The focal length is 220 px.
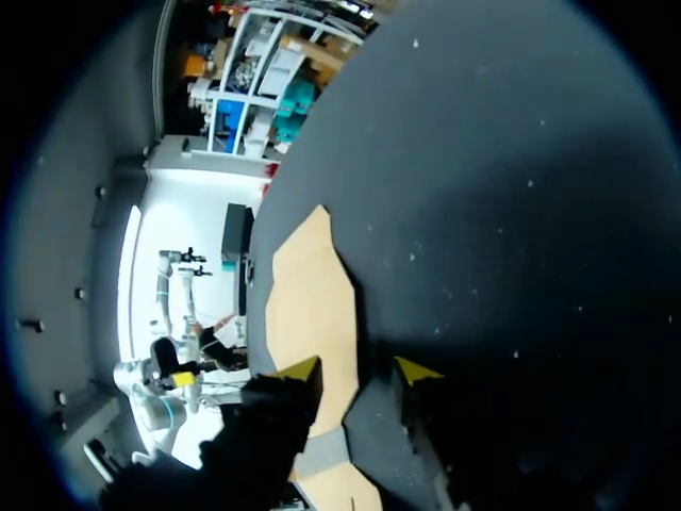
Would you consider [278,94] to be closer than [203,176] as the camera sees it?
Yes

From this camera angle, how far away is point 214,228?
2.693 meters

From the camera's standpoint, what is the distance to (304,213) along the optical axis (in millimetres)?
236

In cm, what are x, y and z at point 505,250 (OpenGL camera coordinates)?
(5.1, 0.8, -6.3)

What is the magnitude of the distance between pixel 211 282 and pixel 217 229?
773 millimetres

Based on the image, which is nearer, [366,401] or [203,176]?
[366,401]

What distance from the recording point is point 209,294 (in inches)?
99.83

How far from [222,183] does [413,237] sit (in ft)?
12.126

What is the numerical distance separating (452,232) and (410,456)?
0.112 m

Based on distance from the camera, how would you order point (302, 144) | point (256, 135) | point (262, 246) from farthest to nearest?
point (256, 135) > point (262, 246) > point (302, 144)

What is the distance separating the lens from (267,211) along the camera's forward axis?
18.48 inches

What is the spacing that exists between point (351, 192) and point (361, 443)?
0.583 feet

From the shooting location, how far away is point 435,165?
0.090m

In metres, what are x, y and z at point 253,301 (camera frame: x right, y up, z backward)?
(-0.280, -0.078, -0.561)

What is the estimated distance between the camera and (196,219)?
255.6 cm

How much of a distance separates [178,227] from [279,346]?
3326mm

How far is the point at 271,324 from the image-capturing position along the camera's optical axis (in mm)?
326

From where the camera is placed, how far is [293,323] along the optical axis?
238 millimetres

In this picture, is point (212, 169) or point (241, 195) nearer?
point (212, 169)

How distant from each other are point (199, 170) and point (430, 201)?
3633 millimetres

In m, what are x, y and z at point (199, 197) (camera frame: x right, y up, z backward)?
(-2.354, 1.141, -2.598)

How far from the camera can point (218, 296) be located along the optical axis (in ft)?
8.530

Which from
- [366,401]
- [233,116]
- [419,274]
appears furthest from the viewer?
[233,116]
